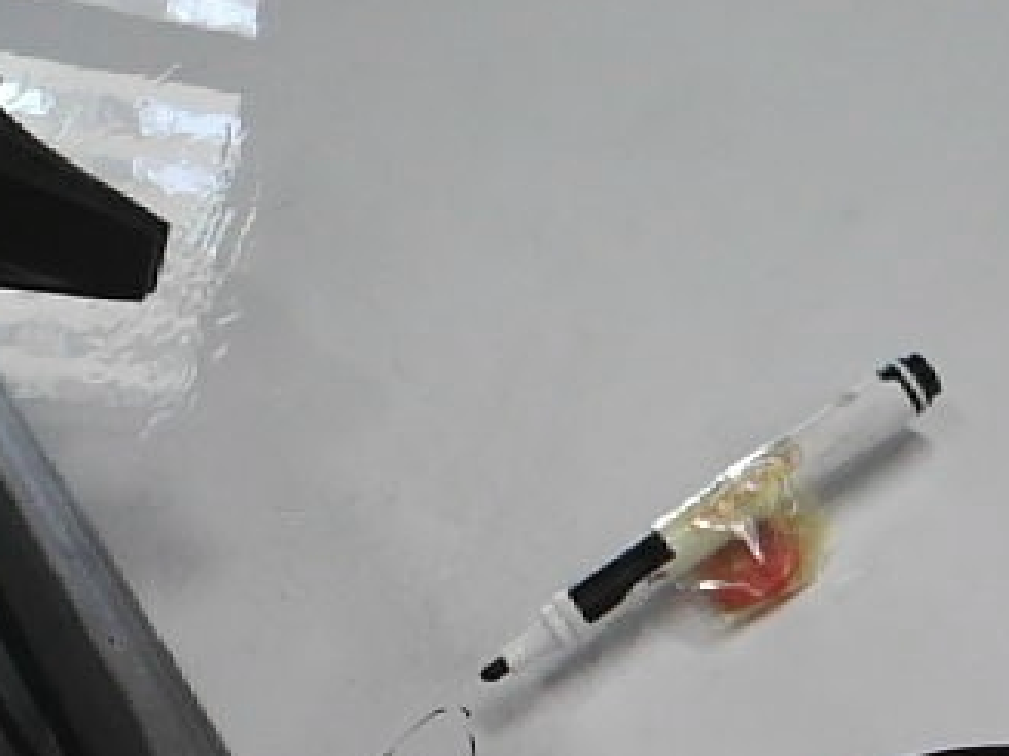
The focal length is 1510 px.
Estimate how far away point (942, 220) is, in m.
0.441
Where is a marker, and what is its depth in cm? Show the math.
Location: (874, 411)
Edge pixels: (489, 664), (932, 372)
Size in the image = sqrt((932 - 489)**2 + (664 - 372)**2) = 531 px
Real size ~ 14.4 cm
Depth = focal length * real size / size in the image = 1510 * 14.4 / 531 = 40.9 cm
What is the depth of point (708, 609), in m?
0.399
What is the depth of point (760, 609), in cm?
39.2
